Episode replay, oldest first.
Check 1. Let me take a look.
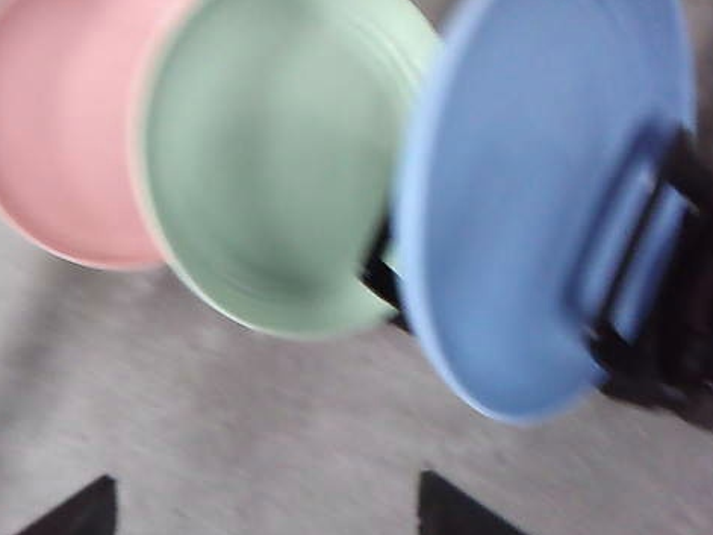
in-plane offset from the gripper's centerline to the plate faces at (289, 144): Right by 15 millimeters / up by 31 millimeters.
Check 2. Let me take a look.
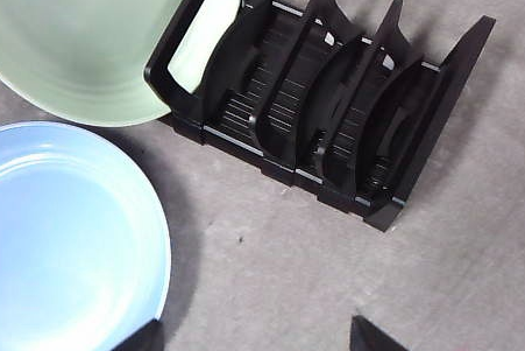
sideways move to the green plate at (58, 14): Left by 118 millimeters.
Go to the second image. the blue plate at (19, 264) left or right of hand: Left.
